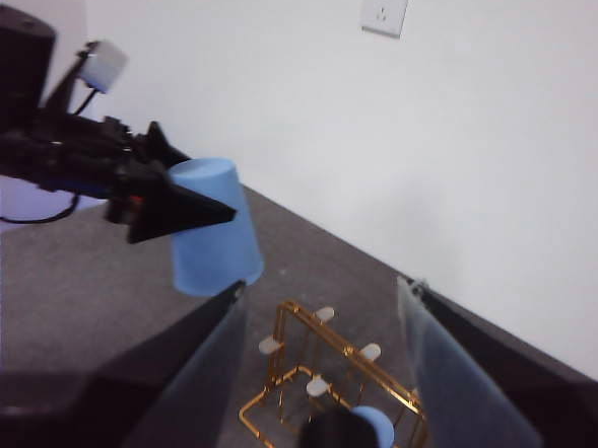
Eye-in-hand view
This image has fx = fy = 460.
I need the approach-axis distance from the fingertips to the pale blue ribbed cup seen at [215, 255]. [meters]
approximately 0.241 meters
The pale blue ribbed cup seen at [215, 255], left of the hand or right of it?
left
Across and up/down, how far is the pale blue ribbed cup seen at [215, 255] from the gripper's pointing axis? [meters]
left: 0.102 meters, down: 0.115 meters
